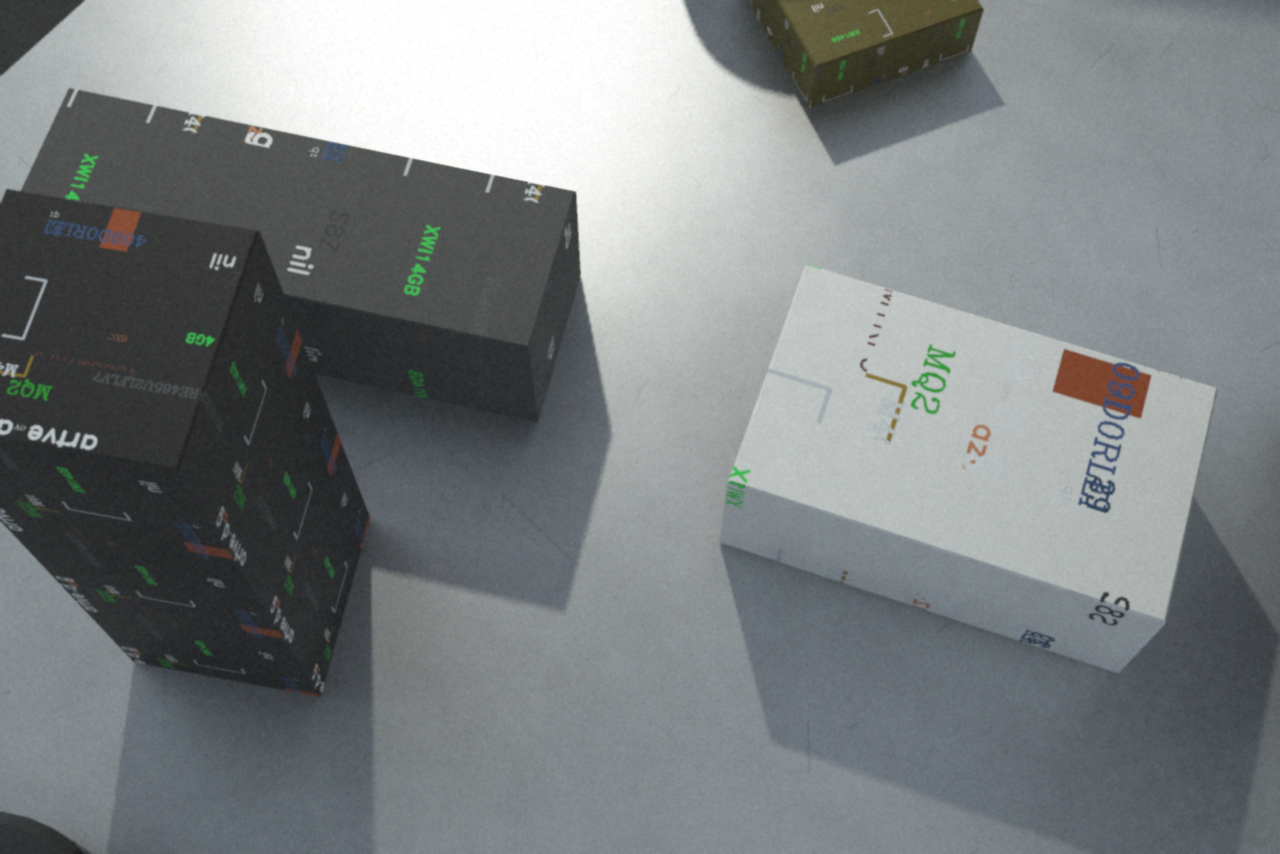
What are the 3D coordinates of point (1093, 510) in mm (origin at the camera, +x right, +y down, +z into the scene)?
(157, 29, 564)

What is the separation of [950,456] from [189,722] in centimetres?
29.0

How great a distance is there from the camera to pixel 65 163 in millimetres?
618

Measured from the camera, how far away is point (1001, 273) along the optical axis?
2.210 ft

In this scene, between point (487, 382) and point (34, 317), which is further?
point (487, 382)

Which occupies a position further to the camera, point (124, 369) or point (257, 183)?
point (257, 183)

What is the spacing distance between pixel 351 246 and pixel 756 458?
17.0 cm

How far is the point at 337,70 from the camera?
0.715 m

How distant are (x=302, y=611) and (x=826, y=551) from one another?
18.8 centimetres

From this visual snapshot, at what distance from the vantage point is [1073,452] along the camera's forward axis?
1.882 feet

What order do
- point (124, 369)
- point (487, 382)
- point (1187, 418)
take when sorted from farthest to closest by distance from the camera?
point (487, 382), point (1187, 418), point (124, 369)

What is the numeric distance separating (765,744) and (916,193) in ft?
0.808

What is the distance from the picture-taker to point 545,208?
0.610 meters

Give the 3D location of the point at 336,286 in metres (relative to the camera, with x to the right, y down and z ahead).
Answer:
(-0.111, -0.051, 0.596)

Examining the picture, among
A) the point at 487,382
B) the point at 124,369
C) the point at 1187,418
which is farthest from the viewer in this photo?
the point at 487,382

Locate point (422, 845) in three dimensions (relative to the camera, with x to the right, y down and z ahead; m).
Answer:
(-0.077, 0.147, 0.574)

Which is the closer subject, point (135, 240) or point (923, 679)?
point (135, 240)

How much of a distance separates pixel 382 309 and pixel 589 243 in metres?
0.118

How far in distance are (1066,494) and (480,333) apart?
0.704 ft

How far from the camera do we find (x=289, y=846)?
573mm

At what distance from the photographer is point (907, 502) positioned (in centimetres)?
56.5

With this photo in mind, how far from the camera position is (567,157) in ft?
2.285

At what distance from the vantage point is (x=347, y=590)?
60.8 cm
